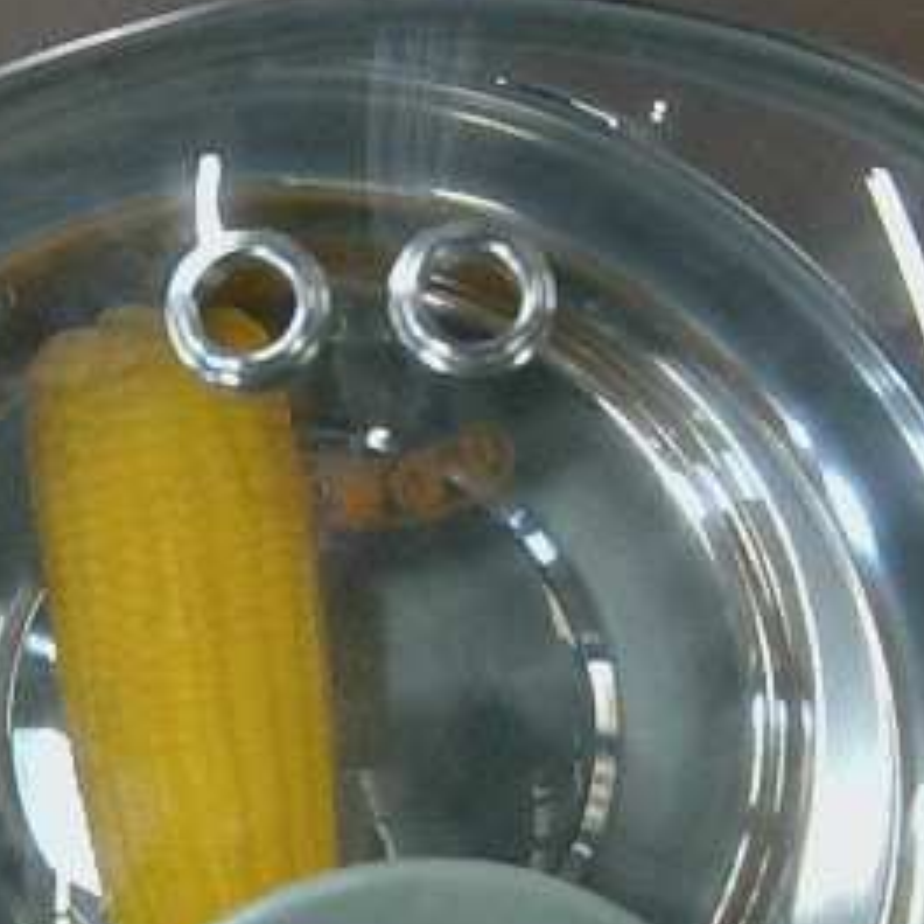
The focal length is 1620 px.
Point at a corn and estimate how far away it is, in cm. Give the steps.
Pixel: (169, 481)
Edges: (57, 659), (320, 620)
Apparent size = √((320 − 57)² + (659 − 620)²) = 266 px
True size ≈ 4.2 cm
Depth = focal length × true size ÷ apparent size = 1620 × 4.2 ÷ 266 = 25.6 cm
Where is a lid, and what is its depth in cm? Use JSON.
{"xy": [799, 677], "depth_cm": 25.8}
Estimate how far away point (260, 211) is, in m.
0.221
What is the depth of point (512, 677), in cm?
27.5
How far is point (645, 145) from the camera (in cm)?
20.8
